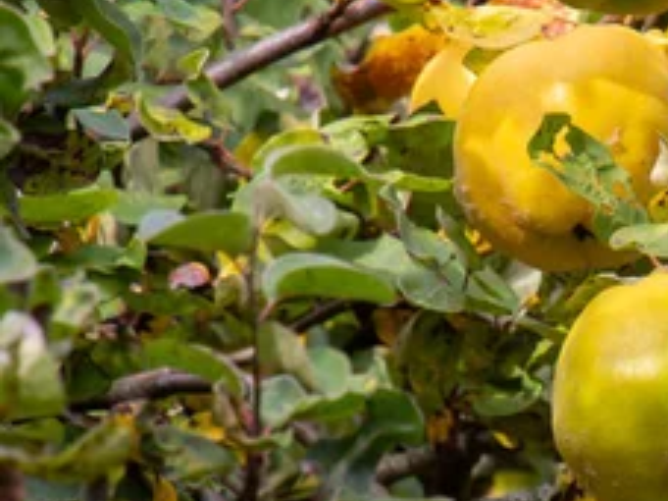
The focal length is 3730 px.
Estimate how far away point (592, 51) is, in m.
1.245
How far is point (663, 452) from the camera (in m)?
1.210
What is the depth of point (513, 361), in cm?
144.6
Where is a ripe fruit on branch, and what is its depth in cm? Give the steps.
Position in the image: (595, 107)
Edges: (481, 231), (651, 45)
Apparent span = √((651 - 481)² + (231 - 45)²) = 252 px
Physical span ≈ 8.4 cm
Distance = focal length · physical span / apparent span = 3730 · 8.4 / 252 = 124.3 cm
